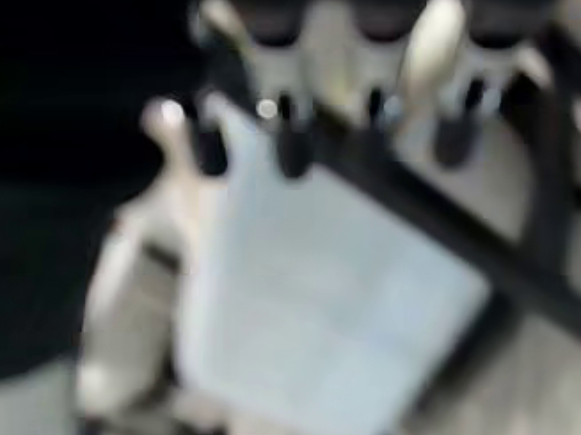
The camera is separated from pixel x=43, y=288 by 3.9 in.
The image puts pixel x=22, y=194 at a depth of 2.8 in.
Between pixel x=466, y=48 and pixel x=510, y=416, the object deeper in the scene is pixel x=510, y=416.
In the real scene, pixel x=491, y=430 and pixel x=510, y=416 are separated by 2.0 in, point to point.
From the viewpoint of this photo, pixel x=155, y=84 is 2.9 in away.
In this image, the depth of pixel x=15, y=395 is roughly 4.5 in.
